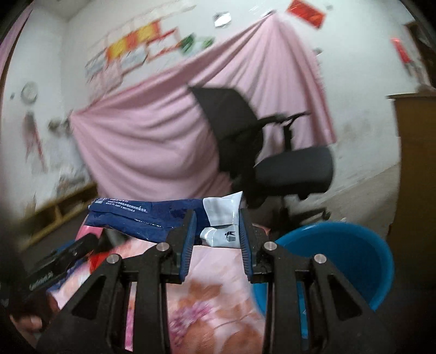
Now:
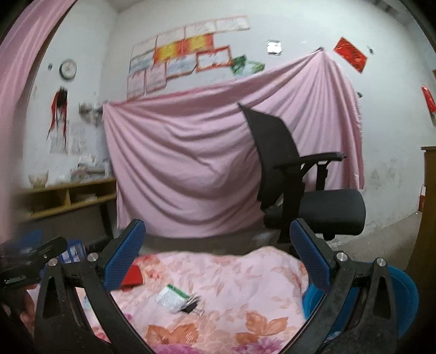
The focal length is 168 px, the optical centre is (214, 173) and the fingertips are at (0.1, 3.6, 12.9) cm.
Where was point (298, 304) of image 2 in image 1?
[237, 271]
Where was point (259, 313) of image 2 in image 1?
[198, 280]
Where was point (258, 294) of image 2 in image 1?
[201, 262]
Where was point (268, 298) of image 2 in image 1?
[208, 265]
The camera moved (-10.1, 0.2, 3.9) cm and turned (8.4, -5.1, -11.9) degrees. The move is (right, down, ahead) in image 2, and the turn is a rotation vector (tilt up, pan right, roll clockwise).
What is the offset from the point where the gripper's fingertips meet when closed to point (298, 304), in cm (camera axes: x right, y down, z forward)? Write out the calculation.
In image 1: (237, 271)
Lens distortion: too large to triangulate
Depth by eye ≈ 16.2 cm
Right of the camera ≈ 12.1 cm
Down from the camera ≈ 19.0 cm
From the fingertips = (right, down, depth) - fingertips = (12.1, 19.0, 16.2) - (0.1, 3.6, 12.9) = (12.0, 15.4, 3.3) cm
Between the fingers? no
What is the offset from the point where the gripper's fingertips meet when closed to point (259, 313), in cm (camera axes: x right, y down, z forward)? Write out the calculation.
In image 1: (198, 280)
Lens distortion: too large to triangulate
Depth by eye ≈ 15.9 cm
Right of the camera ≈ 6.0 cm
Down from the camera ≈ 18.7 cm
From the fingertips = (right, down, depth) - fingertips = (6.0, 18.7, 15.9) - (0.1, 3.6, 12.9) = (5.9, 15.1, 3.0) cm
Between the fingers? no
